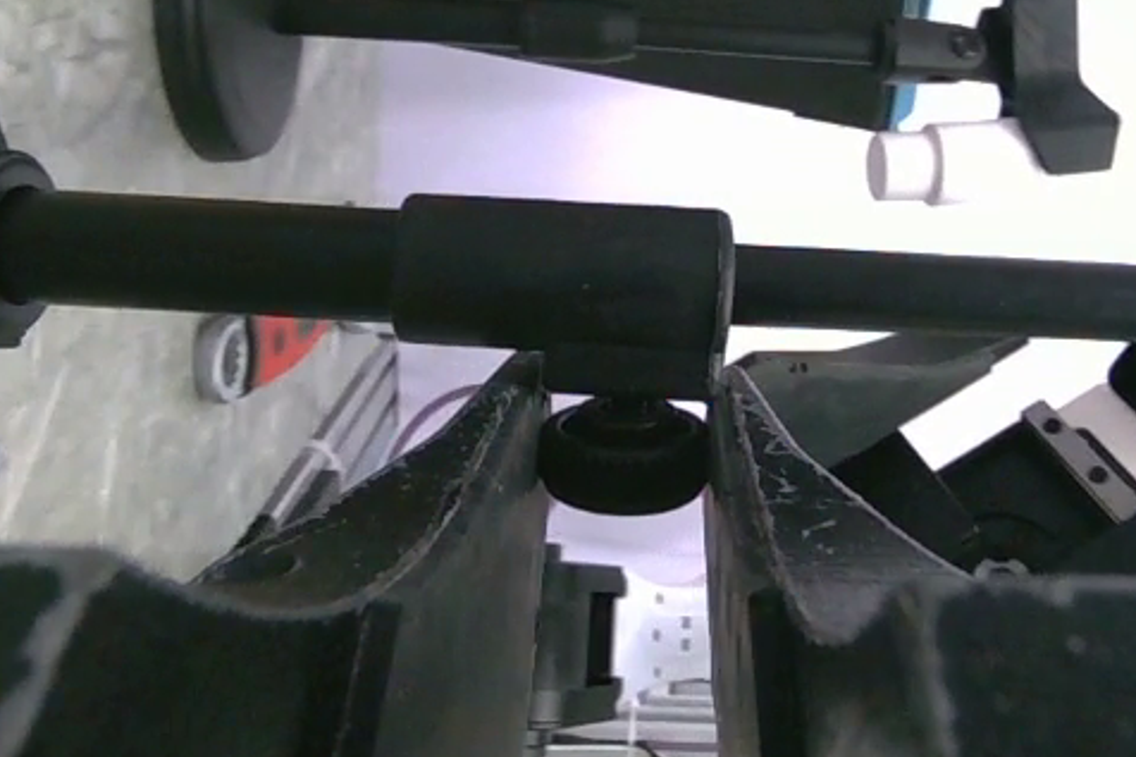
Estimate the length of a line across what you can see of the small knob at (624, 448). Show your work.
Actual span ≈ 1.5 cm
Edges: (624, 397), (624, 517)
Span in the image = 517 - 397 = 120 px
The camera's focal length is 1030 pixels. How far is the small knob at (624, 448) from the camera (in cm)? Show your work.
Distance from the camera = focal length × actual span / span in the image = 1030 × 1.5 / 120 = 12.9 cm
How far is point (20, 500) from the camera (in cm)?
25.7
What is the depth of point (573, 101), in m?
0.69
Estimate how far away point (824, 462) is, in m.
0.30
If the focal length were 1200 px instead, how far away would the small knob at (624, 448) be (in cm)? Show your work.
Distance from the camera = focal length × actual span / span in the image = 1200 × 1.5 / 120 = 15.0 cm
